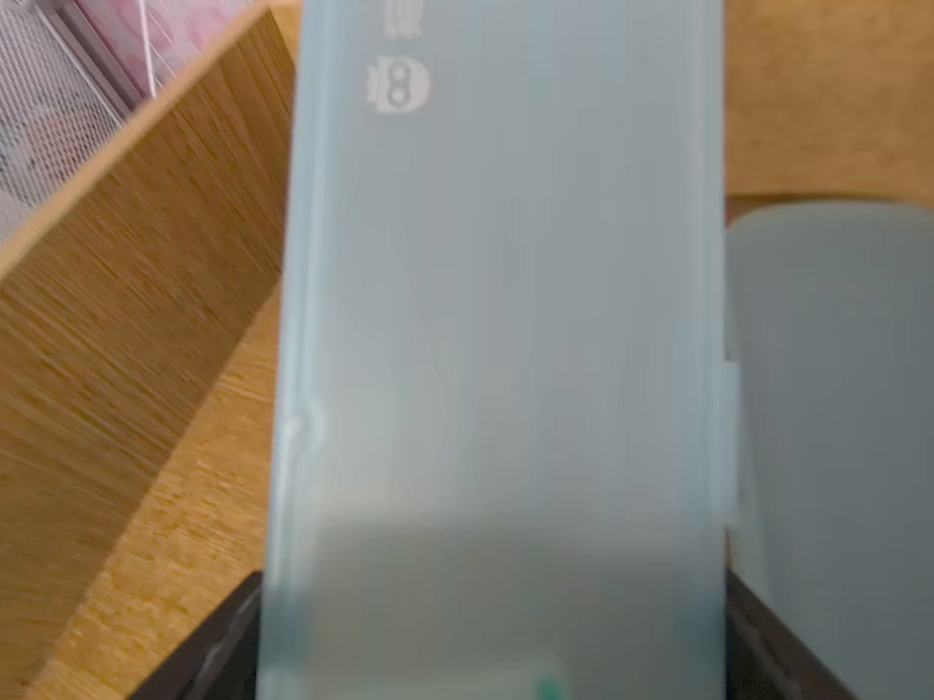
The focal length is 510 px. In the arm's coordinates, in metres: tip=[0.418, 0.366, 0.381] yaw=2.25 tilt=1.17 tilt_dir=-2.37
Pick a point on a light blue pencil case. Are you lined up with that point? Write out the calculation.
Light blue pencil case: pixel (504, 252)
Going straight down, the gripper lands at: (525, 640)
Error right in the picture ~ 0.011 m (measured in the arm's xy plane; from this camera angle, the point appears left of the landing spot)
Error up in the picture ~ 0.032 m
Picture right, in the arm's axes = (cos(yaw), sin(yaw)) = (cos(2.25), sin(2.25)) = (-0.628, 0.778)
Picture up, in the arm's axes = (-sin(yaw), cos(yaw)) = (-0.778, -0.628)
Move = error right * picture right + error up * picture up = 0.011 * (-0.628, 0.778) + 0.032 * (-0.778, -0.628) = (-0.032, -0.012) m
Goal = tip + move = (0.418, 0.366) + (-0.032, -0.012) = (0.386, 0.354) m
Length of the move = sqrt((-0.032)**2 + (-0.012)**2) = 0.034 m
Lined up (within 0.02 m)? 0.034 >= 0.02, so no
